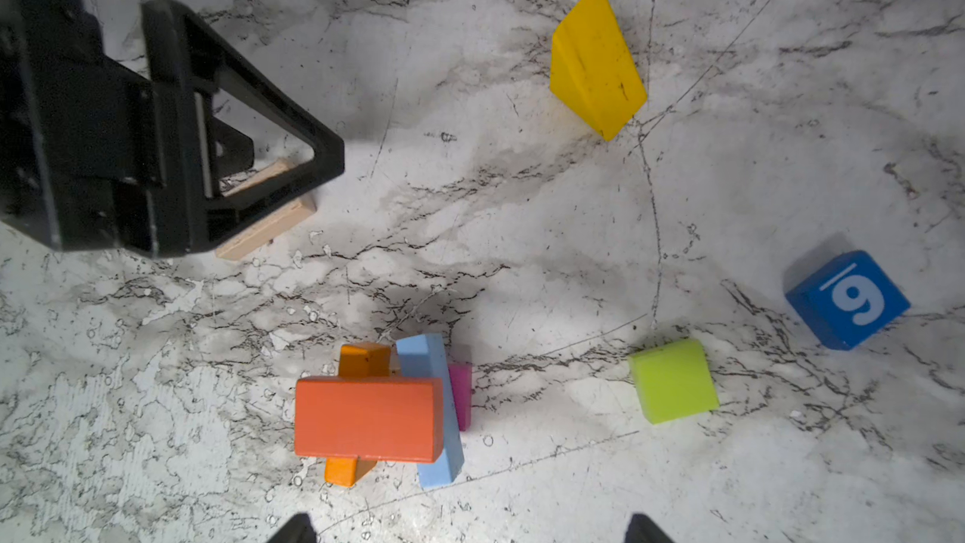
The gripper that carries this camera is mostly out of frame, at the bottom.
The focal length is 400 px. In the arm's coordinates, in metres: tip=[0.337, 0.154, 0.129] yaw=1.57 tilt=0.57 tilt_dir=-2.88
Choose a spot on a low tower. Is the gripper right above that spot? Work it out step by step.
Low tower: pixel (375, 414)
Where the gripper would land: (504, 432)
Error right in the image ≈ -0.046 m
Error up in the image ≈ 0.018 m
Image right, in the arm's axes = (cos(yaw), sin(yaw)) = (cos(1.57), sin(1.57)) = (0.001, 1.000)
Image up, in the arm's axes = (-sin(yaw), cos(yaw)) = (-1.000, 0.001)
Move = error right × image right + error up × image up = -0.046 × (0.001, 1.000) + 0.018 × (-1.000, 0.001) = (-0.018, -0.046) m
Goal = tip + move = (0.337, 0.154) + (-0.018, -0.046) = (0.319, 0.108) m
Distance to move = √((-0.018)² + (-0.046)²) = 0.049 m
Lined up (within 0.02 m)? 0.049 ≥ 0.02, so no
